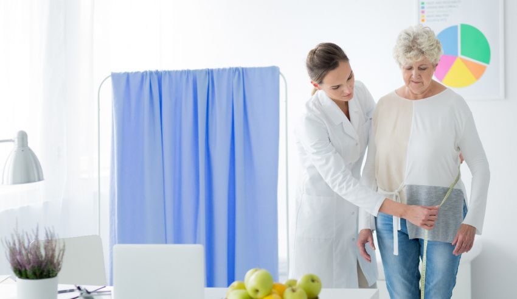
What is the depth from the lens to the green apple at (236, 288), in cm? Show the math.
Edge pixels: (226, 294), (248, 294)
True size across the line of sight ≈ 7.3 cm
Apparent size = 248 - 226 = 22 px
Focal length ≈ 1160 px
Distance from the camera = focal length * true size / apparent size = 1160 * 7.3 / 22 = 384.9 cm
